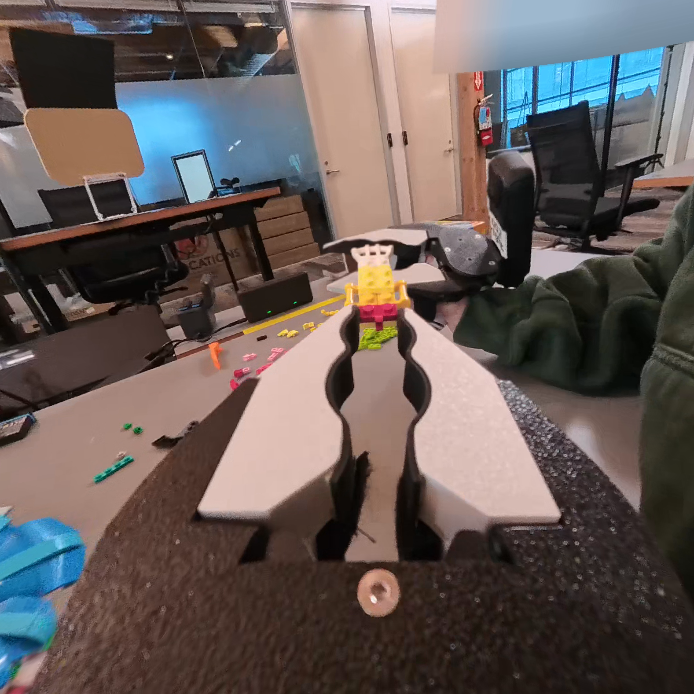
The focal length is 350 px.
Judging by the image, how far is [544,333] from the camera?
321mm

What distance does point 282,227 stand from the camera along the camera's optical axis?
4.125m

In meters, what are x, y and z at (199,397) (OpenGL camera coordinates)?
(-0.175, -0.061, -0.443)

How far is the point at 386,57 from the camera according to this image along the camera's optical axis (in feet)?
13.157

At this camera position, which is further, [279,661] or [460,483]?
[460,483]

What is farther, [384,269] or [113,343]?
[113,343]

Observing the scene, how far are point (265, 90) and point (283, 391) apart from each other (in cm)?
445.9

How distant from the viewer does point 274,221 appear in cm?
406.7

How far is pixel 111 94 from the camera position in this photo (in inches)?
54.94

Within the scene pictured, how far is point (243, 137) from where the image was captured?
3.676 m

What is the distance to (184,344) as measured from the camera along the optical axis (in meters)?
0.618

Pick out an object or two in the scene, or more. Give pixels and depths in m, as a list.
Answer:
- green sleeve (570, 321): 0.311 m

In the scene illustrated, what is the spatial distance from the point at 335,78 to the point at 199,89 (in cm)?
144.7

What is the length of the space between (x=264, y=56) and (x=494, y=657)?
4.620 m

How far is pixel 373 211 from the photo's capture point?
15.114 ft

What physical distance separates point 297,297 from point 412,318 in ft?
1.850

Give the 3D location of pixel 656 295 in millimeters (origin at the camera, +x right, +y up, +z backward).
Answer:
(274, 45, -290)

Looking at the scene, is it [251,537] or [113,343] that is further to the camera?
[113,343]
